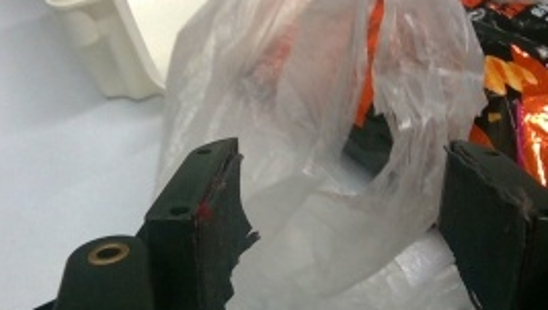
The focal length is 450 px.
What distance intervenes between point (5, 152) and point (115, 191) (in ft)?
0.271

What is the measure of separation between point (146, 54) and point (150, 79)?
0.015 metres

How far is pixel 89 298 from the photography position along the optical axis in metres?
0.062

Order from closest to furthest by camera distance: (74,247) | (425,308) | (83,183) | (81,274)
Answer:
(81,274) < (425,308) < (74,247) < (83,183)

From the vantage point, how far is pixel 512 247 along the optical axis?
7.3cm

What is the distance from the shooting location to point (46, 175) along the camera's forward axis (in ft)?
0.860

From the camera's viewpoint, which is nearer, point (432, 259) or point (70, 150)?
point (432, 259)

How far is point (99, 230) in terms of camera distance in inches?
9.16

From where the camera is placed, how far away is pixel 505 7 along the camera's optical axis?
206 mm

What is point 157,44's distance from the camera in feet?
1.145

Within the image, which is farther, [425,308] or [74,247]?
[74,247]

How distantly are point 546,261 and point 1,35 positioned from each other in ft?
1.365

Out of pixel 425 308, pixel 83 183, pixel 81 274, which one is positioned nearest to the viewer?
pixel 81 274

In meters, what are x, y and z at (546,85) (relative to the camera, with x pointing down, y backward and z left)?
(-0.028, -0.172, -0.110)

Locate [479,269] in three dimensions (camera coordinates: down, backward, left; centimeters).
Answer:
(2.2, -8.4, -4.0)

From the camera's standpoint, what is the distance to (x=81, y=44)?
0.248 metres

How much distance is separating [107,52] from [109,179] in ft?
0.245

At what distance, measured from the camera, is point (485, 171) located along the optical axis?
0.282ft

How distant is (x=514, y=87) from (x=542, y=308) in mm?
125

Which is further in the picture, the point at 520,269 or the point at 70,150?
the point at 70,150

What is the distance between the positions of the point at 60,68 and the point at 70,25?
107 millimetres

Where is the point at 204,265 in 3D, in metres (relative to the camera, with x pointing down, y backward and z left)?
(0.019, -0.077, 0.012)

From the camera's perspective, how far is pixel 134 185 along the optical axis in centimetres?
25.2
